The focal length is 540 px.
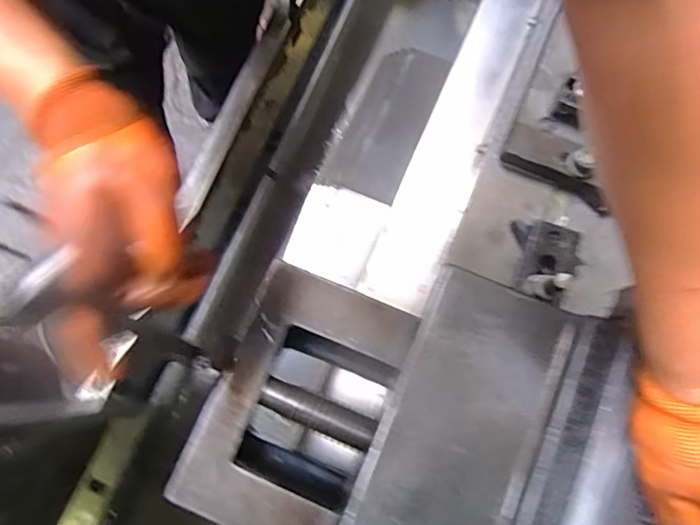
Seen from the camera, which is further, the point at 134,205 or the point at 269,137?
the point at 269,137

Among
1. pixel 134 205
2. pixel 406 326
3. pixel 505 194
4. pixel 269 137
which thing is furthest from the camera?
pixel 269 137

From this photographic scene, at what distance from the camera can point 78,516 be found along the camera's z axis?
2.432 feet

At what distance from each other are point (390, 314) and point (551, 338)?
13.4 cm

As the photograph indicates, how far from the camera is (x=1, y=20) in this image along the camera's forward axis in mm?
324

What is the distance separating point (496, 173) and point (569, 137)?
8.6 centimetres

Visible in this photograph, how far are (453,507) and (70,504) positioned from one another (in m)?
0.603

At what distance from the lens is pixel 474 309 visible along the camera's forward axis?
41.8 centimetres

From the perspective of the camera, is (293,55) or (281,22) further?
(293,55)

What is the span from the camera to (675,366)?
0.989ft

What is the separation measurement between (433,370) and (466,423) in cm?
4.5

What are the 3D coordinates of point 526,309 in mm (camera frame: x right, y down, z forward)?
(137, 36, 417)

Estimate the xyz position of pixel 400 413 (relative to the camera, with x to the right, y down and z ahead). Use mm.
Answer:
(37, 111, 397)

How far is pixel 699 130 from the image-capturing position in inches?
8.38

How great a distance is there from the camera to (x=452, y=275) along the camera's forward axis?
0.415 meters

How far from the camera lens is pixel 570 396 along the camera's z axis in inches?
15.35

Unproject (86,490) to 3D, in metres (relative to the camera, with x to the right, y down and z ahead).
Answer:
(-0.369, 0.320, 0.744)

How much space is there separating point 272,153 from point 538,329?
677 millimetres

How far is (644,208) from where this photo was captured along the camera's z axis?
25.0 centimetres

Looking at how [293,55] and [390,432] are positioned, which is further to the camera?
[293,55]

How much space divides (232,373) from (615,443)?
30.1cm

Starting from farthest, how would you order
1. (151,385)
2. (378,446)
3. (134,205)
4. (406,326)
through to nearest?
(151,385) → (406,326) → (378,446) → (134,205)

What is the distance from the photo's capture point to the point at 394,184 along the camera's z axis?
86.4 cm
